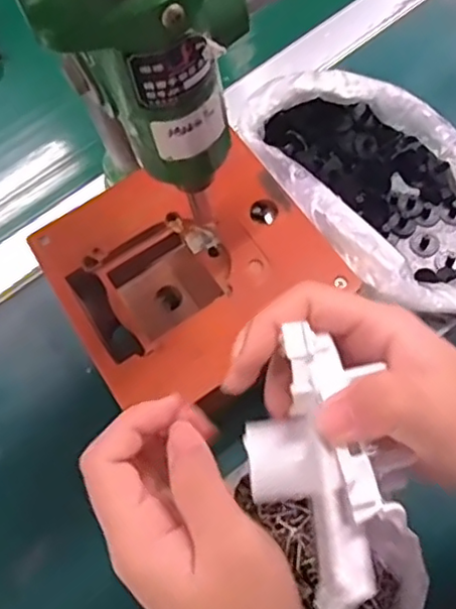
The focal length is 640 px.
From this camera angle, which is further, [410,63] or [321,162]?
[410,63]

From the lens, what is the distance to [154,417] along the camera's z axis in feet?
0.86

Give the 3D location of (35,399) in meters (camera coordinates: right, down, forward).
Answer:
(-0.127, 0.062, 0.442)

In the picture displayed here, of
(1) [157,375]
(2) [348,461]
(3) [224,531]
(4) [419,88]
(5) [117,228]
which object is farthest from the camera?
(4) [419,88]

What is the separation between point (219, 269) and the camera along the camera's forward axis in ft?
1.29

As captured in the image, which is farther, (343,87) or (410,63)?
(410,63)

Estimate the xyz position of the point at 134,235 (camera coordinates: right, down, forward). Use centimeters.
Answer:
(-5.8, -4.4, 40.2)

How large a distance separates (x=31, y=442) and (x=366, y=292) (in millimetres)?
237

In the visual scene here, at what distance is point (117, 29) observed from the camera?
210 millimetres

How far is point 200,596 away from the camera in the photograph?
237 mm

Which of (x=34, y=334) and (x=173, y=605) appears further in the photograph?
(x=34, y=334)

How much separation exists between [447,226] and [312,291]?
23.8 cm

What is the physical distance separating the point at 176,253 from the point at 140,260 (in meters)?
0.02

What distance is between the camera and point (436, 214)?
451 mm

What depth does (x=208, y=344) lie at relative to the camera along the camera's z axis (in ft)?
1.20

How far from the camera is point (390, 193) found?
0.45 m

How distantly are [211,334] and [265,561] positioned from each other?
15.0 centimetres

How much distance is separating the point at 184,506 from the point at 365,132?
1.073 feet

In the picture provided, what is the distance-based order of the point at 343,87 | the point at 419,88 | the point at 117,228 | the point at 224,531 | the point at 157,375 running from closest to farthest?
the point at 224,531, the point at 157,375, the point at 117,228, the point at 343,87, the point at 419,88

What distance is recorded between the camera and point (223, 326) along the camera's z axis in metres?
0.37

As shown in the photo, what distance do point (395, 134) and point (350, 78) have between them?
0.183 feet

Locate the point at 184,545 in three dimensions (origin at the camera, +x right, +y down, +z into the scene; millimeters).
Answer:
(-15, 88, 245)

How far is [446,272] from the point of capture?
430 mm
